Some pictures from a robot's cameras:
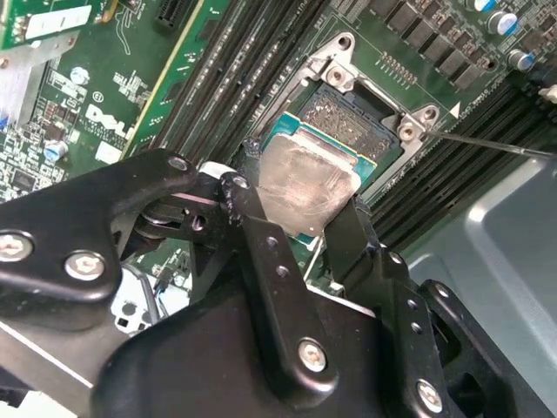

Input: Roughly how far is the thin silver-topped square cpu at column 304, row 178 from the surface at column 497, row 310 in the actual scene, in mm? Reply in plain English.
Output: Approximately 111 mm.
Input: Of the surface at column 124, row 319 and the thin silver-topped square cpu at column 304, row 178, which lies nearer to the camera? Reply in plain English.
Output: The thin silver-topped square cpu at column 304, row 178 is closest.
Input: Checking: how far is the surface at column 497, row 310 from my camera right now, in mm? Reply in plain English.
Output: 161 mm.
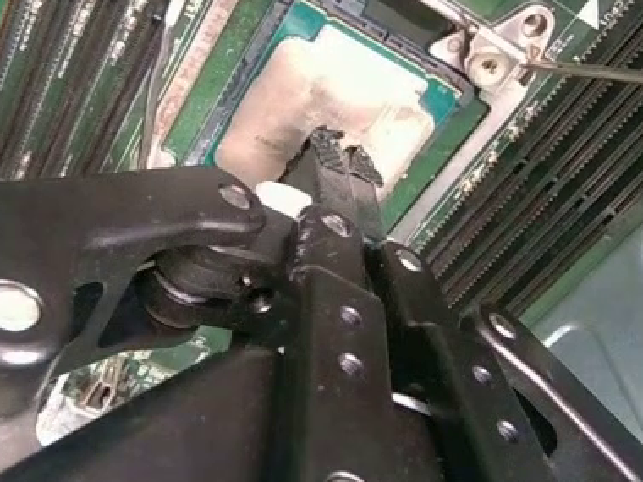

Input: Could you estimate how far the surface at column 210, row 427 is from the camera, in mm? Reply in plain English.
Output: Maybe 70 mm.
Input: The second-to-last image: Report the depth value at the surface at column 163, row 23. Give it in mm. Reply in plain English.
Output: The depth is 140 mm.
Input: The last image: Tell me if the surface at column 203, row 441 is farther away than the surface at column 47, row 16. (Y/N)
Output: N
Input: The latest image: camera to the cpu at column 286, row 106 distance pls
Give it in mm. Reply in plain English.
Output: Approximately 156 mm.
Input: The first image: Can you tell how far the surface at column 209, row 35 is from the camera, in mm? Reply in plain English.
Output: Looks like 141 mm.
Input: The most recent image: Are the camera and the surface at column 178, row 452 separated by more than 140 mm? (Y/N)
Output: N
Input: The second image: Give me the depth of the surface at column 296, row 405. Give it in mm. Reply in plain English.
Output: Looks like 72 mm.
